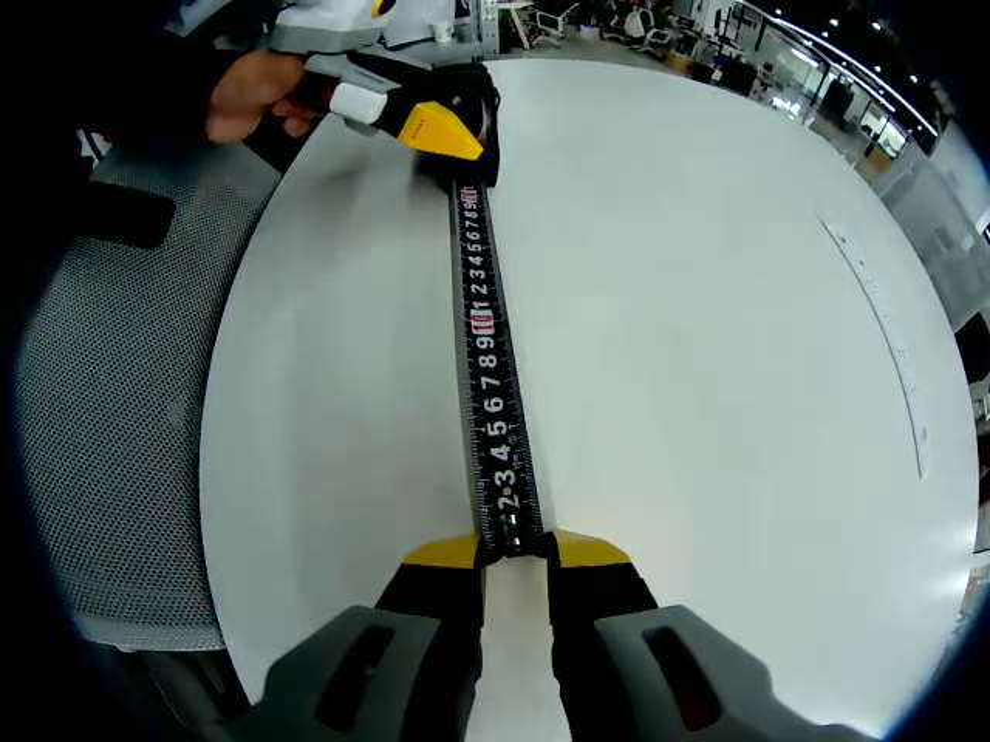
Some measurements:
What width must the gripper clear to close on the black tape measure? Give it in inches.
Around 0.8 in
